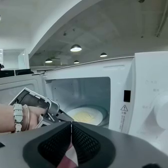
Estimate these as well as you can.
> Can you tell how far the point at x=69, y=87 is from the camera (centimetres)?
46 cm.
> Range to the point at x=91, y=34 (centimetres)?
It's about 354 cm away.
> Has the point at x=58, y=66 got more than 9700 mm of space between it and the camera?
No.
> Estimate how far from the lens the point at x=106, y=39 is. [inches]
I'd estimate 162 in.
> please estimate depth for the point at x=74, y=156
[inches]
Estimated at 7 in.
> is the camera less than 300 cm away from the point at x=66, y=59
No.
